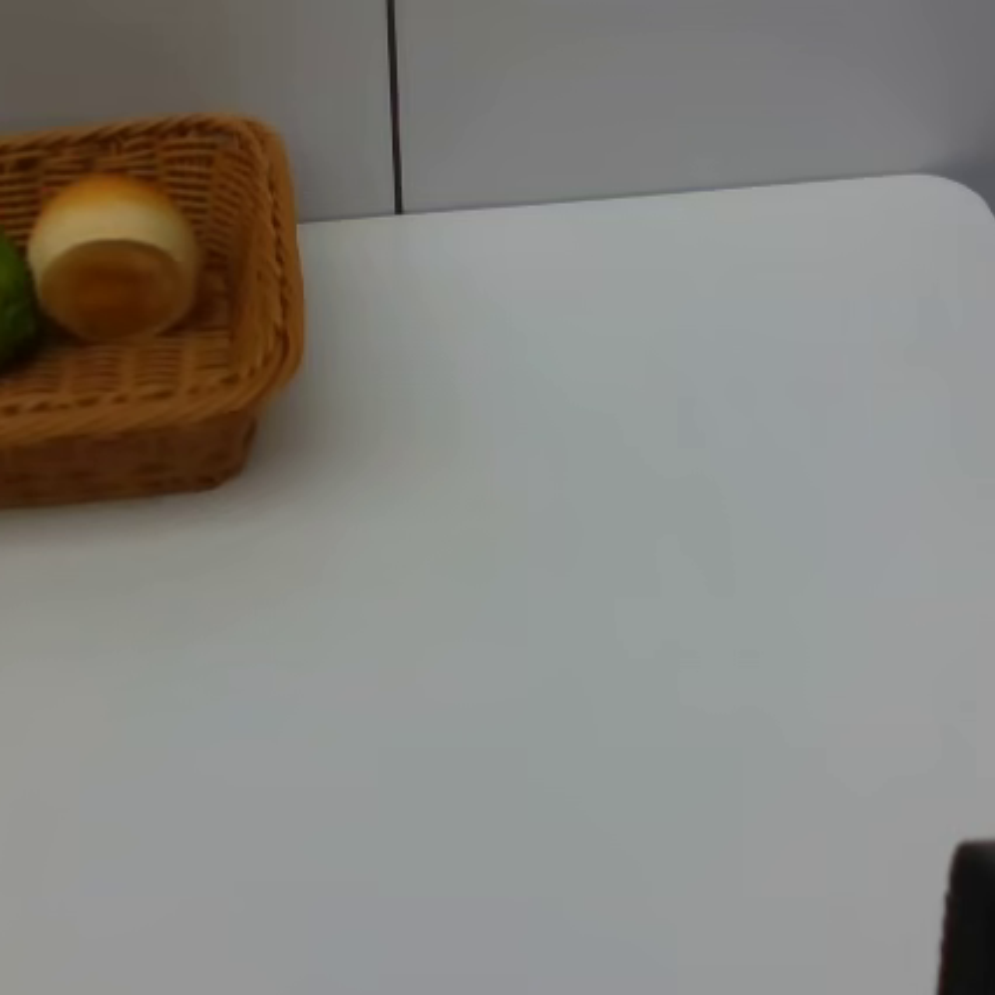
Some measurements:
Along the gripper's pointing direction, the tan basket at column 148, row 419 lies ahead of the fingertips by 37.1 cm.
Relative to the gripper, the tan basket at column 148, row 419 is on the left.
